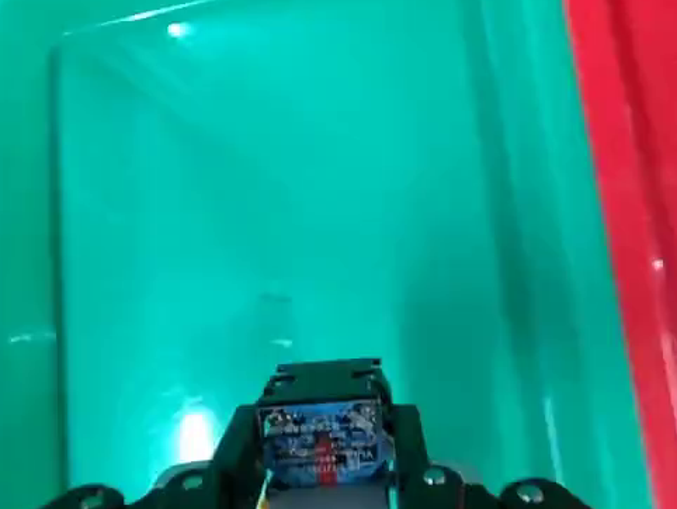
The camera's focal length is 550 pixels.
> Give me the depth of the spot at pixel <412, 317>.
approximately 8.8in
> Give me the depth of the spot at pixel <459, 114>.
approximately 9.0in
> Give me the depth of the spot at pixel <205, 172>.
approximately 9.9in
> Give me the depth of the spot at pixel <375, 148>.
approximately 9.2in
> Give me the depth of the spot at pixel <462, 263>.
approximately 8.7in
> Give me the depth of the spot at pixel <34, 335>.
approximately 9.9in
